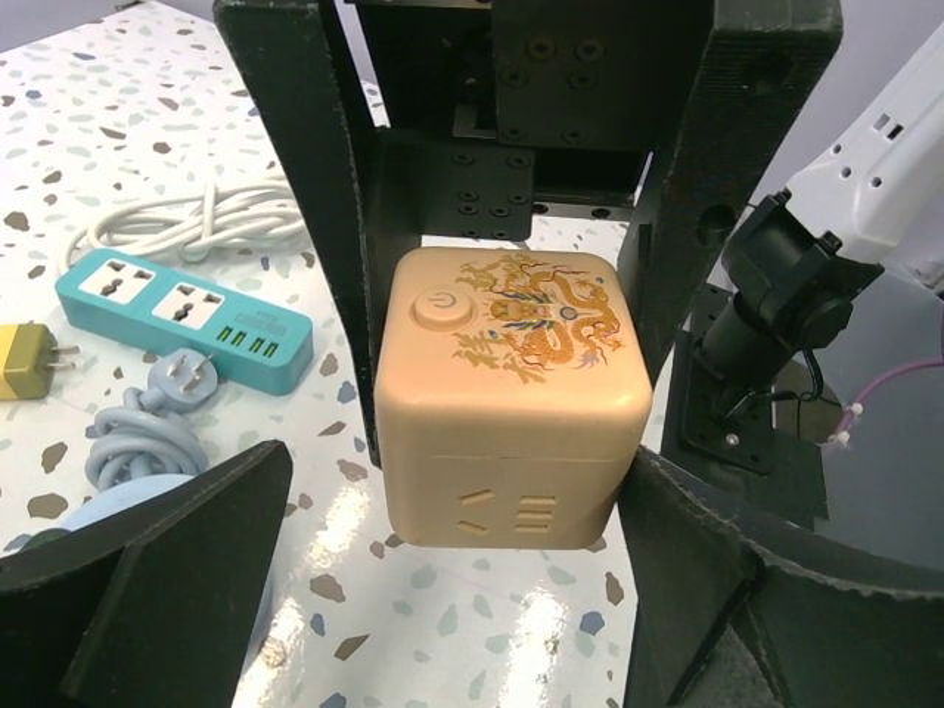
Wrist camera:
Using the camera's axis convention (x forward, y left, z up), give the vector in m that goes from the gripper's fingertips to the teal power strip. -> (0.215, 0.214, 0.061)
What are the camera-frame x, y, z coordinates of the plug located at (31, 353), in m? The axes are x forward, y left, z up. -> (0.330, 0.261, 0.003)
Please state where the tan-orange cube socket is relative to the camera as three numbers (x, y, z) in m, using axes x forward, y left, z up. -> (0.112, -0.006, -0.007)
